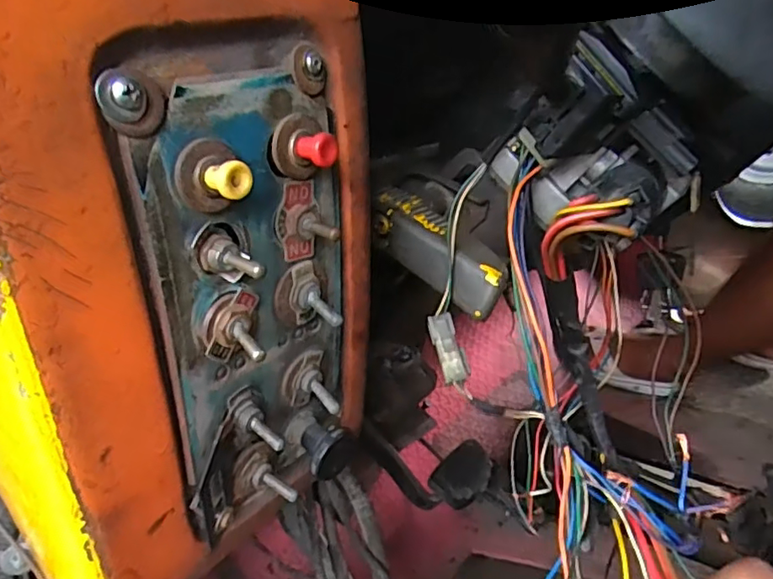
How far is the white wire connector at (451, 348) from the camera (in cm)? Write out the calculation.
Edges: (436, 315), (459, 384)
Actual span ≈ 3.6 cm
Span in the image = sqrt((459 - 436)^2 + (384 - 315)^2) = 73 px
Focal length ≈ 580 px
Depth = focal length * actual span / span in the image = 580 * 3.6 / 73 = 28.6 cm
